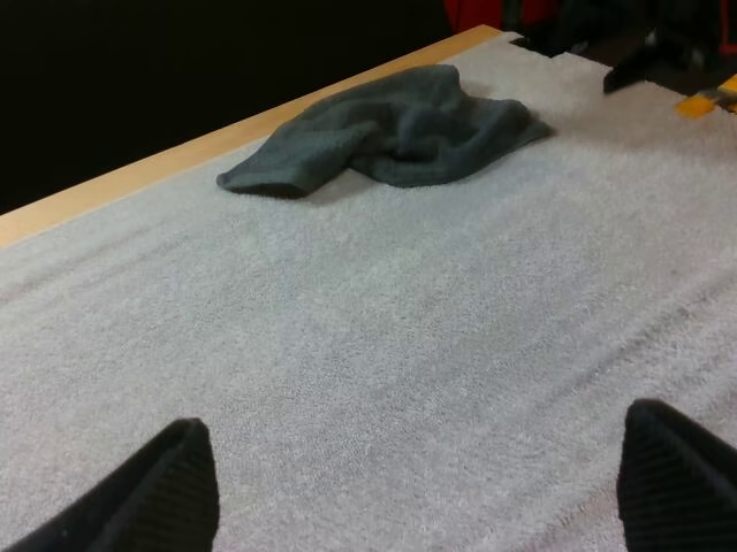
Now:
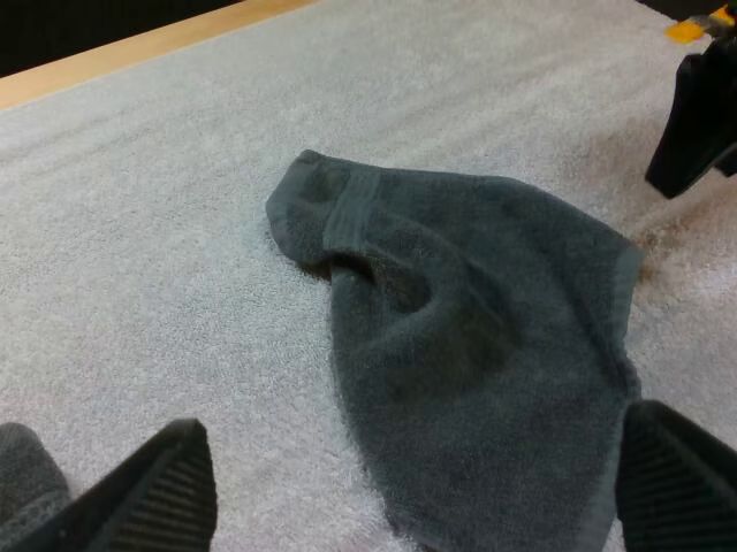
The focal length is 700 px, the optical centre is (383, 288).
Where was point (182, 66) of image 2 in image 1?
[216, 174]
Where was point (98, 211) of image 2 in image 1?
[142, 318]
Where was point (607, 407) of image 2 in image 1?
hidden
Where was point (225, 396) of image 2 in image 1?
[268, 496]
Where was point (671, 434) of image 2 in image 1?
on the gripper
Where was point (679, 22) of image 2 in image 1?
[689, 97]
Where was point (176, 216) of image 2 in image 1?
[216, 319]
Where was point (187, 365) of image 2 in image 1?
[230, 466]
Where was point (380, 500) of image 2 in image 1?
out of view
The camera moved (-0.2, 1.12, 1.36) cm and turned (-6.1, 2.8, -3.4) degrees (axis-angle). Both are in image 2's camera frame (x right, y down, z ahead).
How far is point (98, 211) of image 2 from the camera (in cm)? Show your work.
Match in image 1: (142, 318)
Lens distortion: small
With the camera's turn undone = (142, 318) rotated by (6.1, -2.8, 3.4) degrees = (103, 228)
Shift in y = 228 − 211 = 17 px
Pixels from centre = 228 − 288 = -60 px
Depth = (focal length × move down − pixels from centre × move ahead) / shift = (700 × 1.12 − (-60) × 1.36) / 17 = (784 − (-81.6)) / 17 = 865.6 / 17 = 50.9 cm
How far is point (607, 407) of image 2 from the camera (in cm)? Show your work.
Match in image 1: hidden, so can't triangulate
Depth by eye ≈ 40.3 cm
